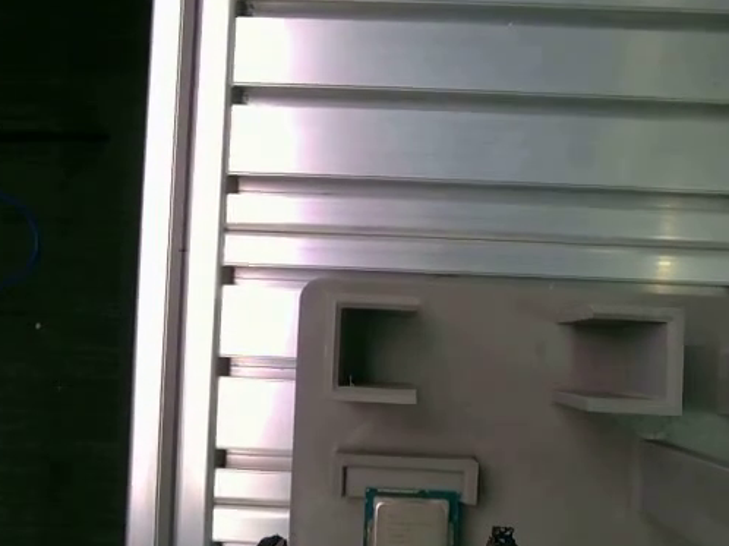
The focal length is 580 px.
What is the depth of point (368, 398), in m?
0.205
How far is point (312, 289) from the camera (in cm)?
24.9
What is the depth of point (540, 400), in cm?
24.3
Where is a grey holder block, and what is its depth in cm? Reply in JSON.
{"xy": [625, 347], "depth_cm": 23.2}
